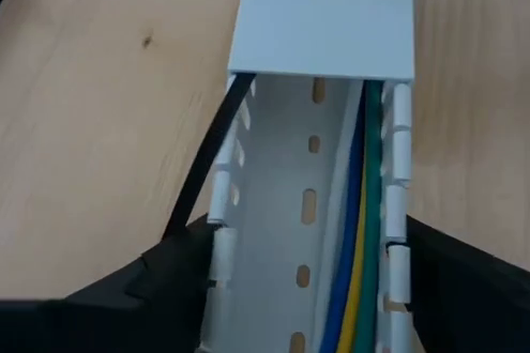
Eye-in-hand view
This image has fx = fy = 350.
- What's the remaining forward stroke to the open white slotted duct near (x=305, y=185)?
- Something like 23 mm.
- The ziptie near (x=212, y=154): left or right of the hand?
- For the ziptie near (x=212, y=154), it's left.
